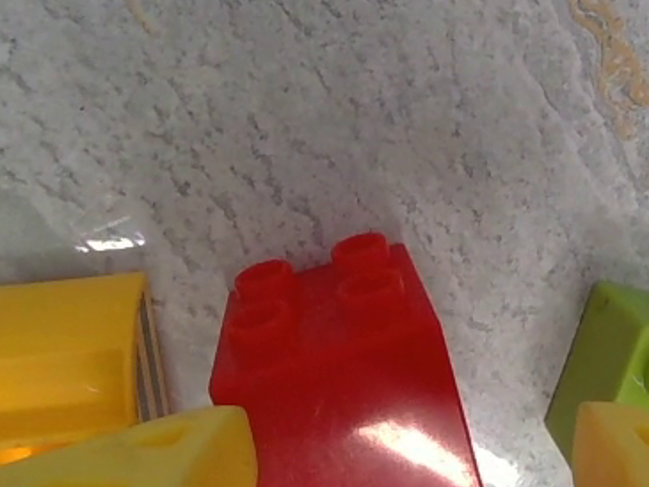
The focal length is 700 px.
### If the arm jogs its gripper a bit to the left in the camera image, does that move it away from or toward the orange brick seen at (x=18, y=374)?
Toward

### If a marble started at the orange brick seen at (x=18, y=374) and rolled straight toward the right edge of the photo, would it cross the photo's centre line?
Yes

